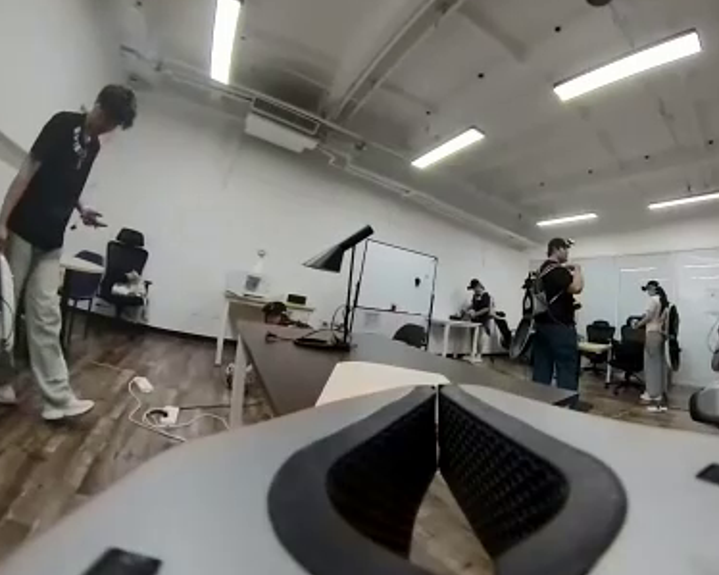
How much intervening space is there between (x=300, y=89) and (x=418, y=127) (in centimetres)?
186.0

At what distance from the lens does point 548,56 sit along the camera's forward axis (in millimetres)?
1999

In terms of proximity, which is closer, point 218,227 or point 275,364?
point 275,364

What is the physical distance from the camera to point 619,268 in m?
4.270

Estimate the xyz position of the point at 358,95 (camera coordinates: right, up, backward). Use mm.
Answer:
(-126, 2573, -3452)

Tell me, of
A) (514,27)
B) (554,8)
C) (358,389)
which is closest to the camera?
(358,389)

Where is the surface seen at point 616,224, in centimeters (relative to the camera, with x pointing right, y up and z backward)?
(526.9, 116.2, -442.3)

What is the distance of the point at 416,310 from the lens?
4.193 m

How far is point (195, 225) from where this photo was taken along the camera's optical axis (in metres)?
3.791

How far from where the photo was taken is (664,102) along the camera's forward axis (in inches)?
70.93

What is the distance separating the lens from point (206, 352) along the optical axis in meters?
3.505

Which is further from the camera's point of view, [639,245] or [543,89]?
[639,245]

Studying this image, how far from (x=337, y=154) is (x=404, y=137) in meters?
1.326

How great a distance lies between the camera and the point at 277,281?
4.234 m

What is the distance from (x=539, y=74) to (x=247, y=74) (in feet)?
12.295

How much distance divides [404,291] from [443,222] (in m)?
2.004

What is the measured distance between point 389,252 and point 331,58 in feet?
8.472

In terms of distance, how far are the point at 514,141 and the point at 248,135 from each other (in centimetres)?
407.8

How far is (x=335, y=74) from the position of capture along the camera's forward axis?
3064mm

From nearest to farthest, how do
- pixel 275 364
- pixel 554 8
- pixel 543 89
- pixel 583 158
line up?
pixel 275 364 < pixel 554 8 < pixel 543 89 < pixel 583 158

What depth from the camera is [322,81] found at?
3.243 meters

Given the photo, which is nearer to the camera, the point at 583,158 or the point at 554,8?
the point at 554,8

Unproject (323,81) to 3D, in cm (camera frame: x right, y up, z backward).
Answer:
(-58.7, 260.4, -325.1)
